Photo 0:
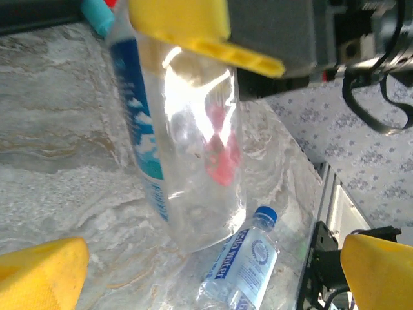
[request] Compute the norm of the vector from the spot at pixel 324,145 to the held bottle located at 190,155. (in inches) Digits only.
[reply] 24.5
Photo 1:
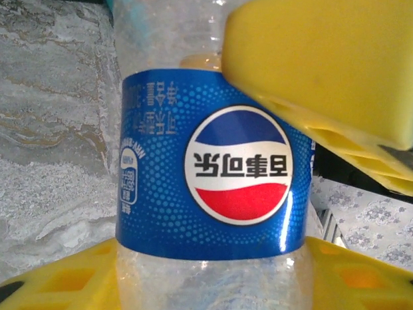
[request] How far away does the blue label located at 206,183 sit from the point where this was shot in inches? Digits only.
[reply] 2.5
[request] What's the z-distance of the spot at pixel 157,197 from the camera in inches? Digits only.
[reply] 2.6
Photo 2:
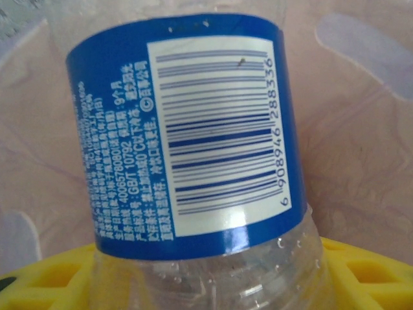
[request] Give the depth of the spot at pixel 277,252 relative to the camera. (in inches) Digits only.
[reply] 2.6
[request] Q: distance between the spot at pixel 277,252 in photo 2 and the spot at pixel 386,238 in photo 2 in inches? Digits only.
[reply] 7.1
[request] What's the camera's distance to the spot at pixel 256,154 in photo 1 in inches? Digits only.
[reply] 2.5
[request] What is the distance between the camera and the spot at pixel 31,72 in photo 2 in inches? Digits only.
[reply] 5.8
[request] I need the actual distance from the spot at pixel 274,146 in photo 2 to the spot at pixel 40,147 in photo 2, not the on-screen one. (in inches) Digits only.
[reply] 6.0
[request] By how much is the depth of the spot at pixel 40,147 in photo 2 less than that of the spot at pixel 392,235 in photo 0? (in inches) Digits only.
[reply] 7.8
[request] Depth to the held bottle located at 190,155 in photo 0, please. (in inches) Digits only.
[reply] 4.8
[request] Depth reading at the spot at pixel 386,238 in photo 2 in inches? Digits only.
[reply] 7.6
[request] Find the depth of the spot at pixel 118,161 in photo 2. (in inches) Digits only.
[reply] 2.4
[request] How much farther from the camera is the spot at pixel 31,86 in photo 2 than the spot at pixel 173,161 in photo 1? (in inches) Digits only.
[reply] 3.4
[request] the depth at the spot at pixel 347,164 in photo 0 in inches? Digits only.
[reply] 25.9
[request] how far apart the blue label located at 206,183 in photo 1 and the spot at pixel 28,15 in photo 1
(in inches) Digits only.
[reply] 10.7
